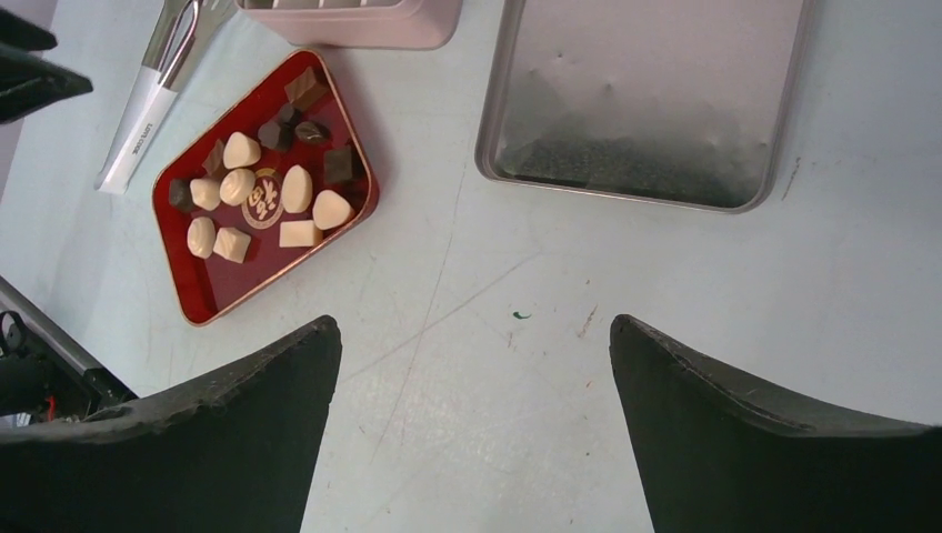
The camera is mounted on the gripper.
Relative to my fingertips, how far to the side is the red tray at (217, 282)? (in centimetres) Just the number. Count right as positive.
-24.7

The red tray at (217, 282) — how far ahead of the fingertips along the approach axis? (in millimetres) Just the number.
197

